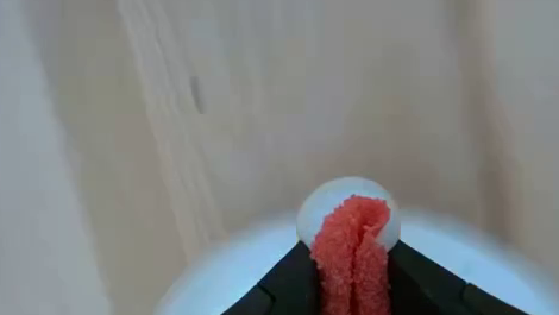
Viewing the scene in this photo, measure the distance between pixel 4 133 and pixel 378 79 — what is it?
19.5 centimetres

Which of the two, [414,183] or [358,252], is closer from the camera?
[358,252]

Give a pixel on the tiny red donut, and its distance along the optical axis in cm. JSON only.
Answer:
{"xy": [350, 273], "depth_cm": 8.5}

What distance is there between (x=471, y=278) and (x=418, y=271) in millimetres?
98

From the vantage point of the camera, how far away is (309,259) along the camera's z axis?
8.7cm

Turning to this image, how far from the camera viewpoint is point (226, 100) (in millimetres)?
186

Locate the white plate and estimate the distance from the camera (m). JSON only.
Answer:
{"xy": [211, 289], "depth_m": 0.194}

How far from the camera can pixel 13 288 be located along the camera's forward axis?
0.222 metres

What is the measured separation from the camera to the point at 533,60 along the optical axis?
0.157 m

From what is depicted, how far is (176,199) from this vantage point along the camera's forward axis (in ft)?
0.644

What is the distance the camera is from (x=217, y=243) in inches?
7.65

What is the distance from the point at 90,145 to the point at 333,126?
12.4cm

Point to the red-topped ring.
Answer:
(350, 230)

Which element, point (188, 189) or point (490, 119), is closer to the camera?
point (490, 119)

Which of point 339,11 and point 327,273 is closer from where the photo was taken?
point 327,273

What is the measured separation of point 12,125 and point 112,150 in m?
0.058

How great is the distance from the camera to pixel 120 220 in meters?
0.204

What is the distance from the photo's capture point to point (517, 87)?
159mm

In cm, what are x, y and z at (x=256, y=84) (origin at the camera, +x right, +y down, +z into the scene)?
(-1.0, -3.3, 18.2)

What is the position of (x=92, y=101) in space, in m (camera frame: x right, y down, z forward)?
(-0.093, -0.028, 0.201)
